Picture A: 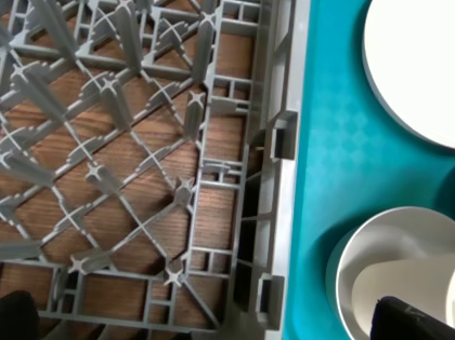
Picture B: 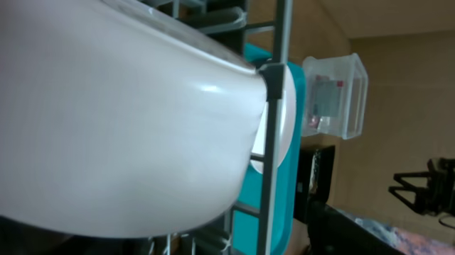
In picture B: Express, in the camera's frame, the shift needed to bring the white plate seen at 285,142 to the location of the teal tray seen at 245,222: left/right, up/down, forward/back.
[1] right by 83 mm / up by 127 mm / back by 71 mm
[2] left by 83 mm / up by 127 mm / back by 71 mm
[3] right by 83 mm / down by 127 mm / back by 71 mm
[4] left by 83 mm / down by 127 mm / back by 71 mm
[4]
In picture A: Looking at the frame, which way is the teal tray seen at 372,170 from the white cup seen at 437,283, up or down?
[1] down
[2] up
[2]
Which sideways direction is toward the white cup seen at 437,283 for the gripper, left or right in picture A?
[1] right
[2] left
[1]
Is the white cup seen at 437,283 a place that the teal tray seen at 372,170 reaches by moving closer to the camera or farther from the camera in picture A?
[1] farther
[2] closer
[2]
